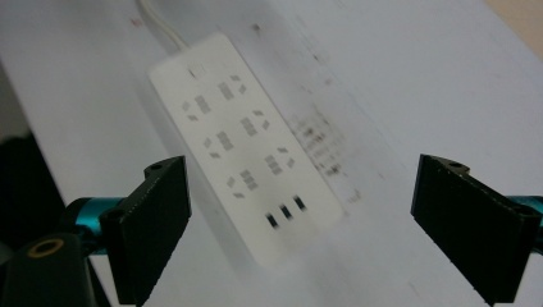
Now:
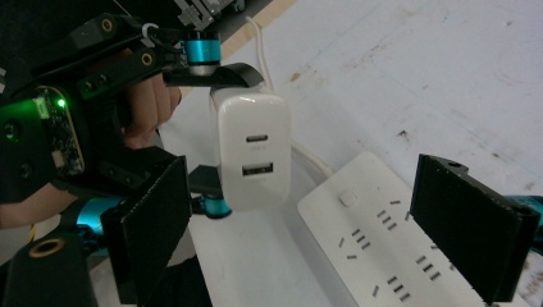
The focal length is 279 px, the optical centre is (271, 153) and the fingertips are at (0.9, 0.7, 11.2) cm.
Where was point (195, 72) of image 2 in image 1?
out of view
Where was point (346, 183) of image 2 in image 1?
[197, 58]
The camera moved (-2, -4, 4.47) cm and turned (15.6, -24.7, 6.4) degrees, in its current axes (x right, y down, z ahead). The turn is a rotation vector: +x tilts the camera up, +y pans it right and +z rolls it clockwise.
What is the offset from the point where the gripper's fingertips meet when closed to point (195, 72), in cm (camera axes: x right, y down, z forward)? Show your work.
Same point in image 1: out of view, so can't triangulate
Estimated depth ≈ 12.0 cm
Right of the camera = (x - centre x) × depth / focal length = (195 - 271) × 12.0 / 279 = -3.3 cm
Down from the camera = (y - centre y) × depth / focal length = (72 - 153) × 12.0 / 279 = -3.5 cm
From the fingertips = (right, down, depth) - fingertips = (-3.3, -3.5, 12.0) - (0.9, 0.7, 11.2) = (-4.2, -4.2, 0.8) cm
Would the fingertips close on that exact spot? no
